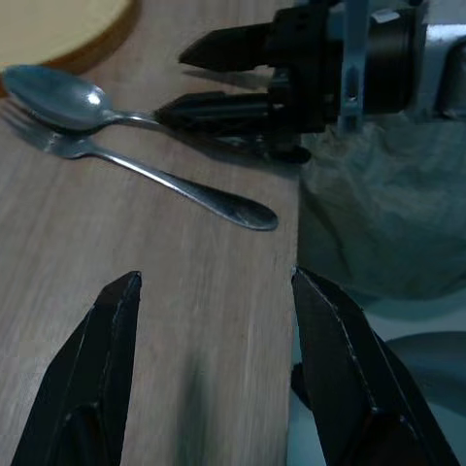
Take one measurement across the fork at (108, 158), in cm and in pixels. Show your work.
Real size ~ 17.0 cm
Edge pixels: (3, 119), (277, 222)
Size in the image = sqrt((277 - 3)**2 + (222 - 119)**2) = 293 px
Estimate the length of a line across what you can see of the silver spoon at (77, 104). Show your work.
Real size ~ 7.6 cm
Edge pixels: (2, 77), (129, 123)
Size in the image = sqrt((129 - 2)**2 + (123 - 77)**2) = 135 px
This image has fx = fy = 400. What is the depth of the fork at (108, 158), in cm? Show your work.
Distance = focal length * real size / size in the image = 400 * 17.0 / 293 = 23.2 cm
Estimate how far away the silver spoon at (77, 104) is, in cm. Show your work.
Distance = focal length * real size / size in the image = 400 * 7.6 / 135 = 22.5 cm
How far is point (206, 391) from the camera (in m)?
0.169
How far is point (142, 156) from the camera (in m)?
0.227
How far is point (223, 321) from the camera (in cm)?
18.4
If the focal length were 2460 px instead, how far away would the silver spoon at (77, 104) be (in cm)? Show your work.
Distance = focal length * real size / size in the image = 2460 * 7.6 / 135 = 138.5 cm
